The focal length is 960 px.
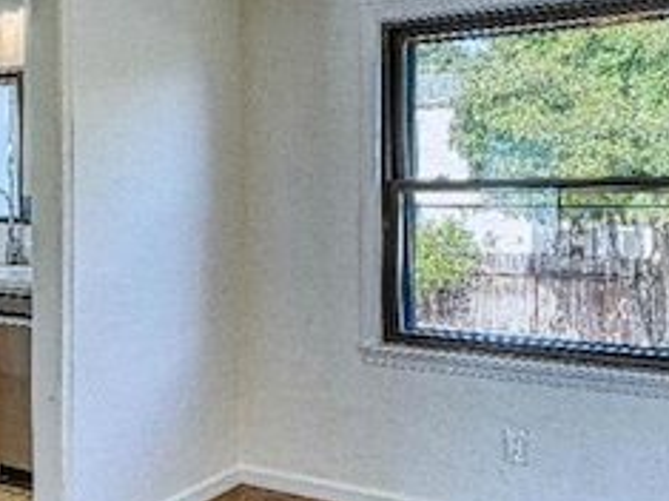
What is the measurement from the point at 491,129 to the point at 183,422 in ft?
5.34

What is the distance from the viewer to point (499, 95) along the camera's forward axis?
141 inches

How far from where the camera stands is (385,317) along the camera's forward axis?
12.5 feet

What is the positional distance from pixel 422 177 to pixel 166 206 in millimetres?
992

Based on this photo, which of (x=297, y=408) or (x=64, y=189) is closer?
(x=64, y=189)

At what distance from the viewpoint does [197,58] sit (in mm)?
3730

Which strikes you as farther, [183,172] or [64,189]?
[183,172]

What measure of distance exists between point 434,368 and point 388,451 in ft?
1.28

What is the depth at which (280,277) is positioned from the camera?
13.1 feet

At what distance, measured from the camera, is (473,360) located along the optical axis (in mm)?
3624

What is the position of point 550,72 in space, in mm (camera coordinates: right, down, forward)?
(757, -639, 3495)

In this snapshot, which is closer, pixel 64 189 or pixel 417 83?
pixel 64 189

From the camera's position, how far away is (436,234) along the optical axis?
3.75m

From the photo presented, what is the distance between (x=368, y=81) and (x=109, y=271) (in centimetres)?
126

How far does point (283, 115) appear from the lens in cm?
394

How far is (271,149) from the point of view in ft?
13.0

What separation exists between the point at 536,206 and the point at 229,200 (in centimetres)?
123

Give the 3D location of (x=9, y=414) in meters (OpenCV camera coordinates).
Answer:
(-1.36, 0.68, 3.92)

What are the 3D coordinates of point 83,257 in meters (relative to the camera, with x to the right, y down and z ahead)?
(-0.86, 0.02, 3.20)

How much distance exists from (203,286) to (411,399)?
0.92 m

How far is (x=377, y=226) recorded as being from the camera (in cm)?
378
